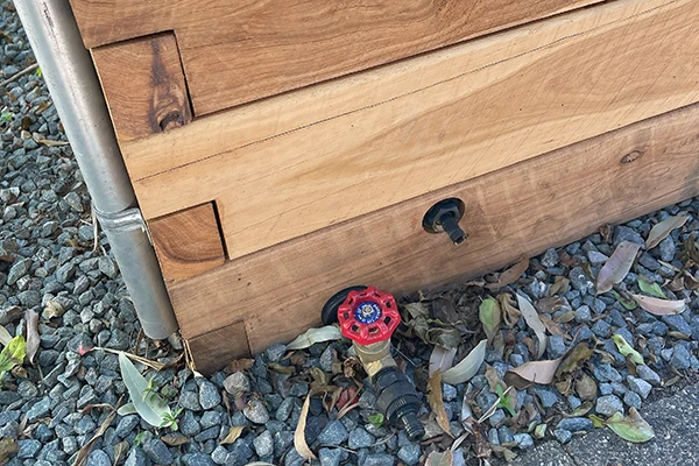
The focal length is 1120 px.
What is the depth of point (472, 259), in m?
1.159
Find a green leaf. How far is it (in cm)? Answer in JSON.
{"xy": [136, 393], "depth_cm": 106.7}
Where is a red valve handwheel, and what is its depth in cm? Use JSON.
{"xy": [368, 316], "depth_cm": 103.9}
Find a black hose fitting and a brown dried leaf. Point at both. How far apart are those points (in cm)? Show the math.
Black hose fitting: at (399, 401), depth ~ 102.5 cm
Brown dried leaf: at (302, 430), depth ~ 103.5 cm
Gap in the image plane ~ 9.3 cm
Depth gap = 103.5 - 102.5 = 1.0 cm
Straight-line distance = sqrt(gap in the image plane**2 + depth gap**2) = sqrt(9.3**2 + 1.0**2) = 9.4 cm
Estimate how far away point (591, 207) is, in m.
1.188
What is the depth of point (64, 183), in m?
1.317
